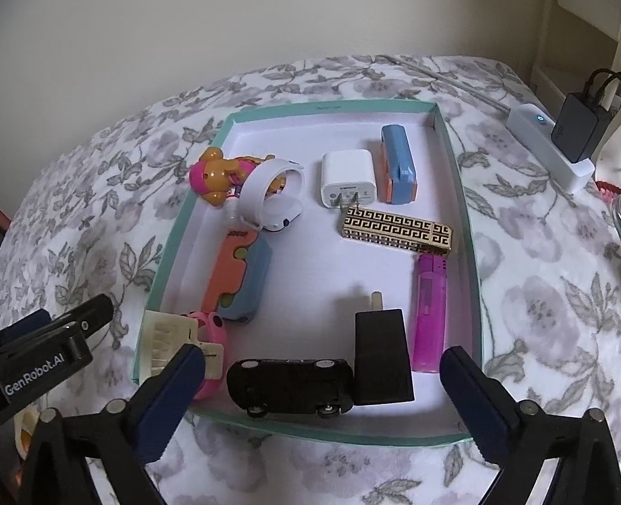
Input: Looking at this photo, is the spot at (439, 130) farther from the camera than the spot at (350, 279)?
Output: Yes.
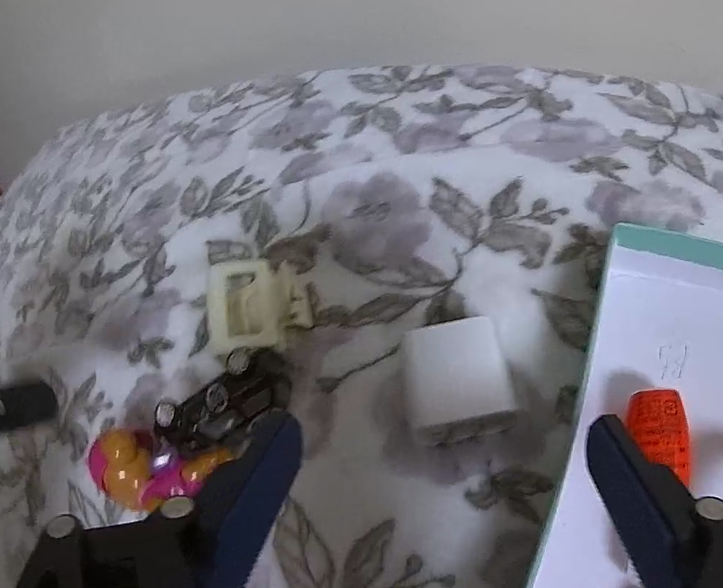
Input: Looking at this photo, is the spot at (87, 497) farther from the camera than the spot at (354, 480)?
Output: Yes.
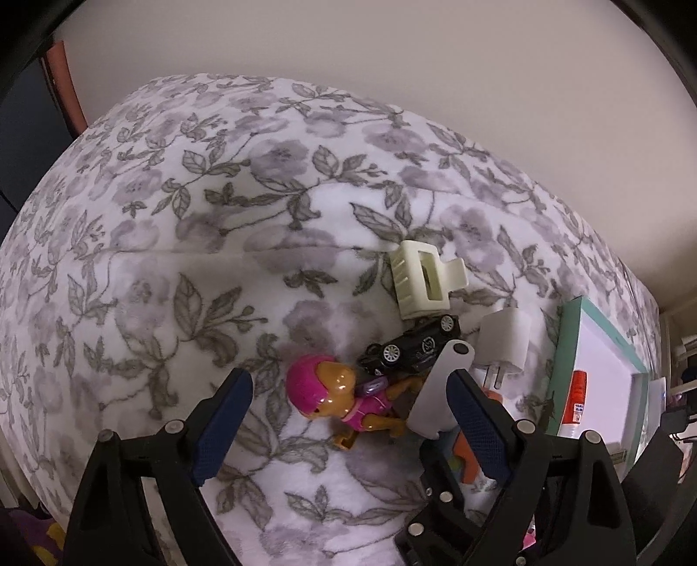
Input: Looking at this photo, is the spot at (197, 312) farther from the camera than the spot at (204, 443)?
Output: Yes.
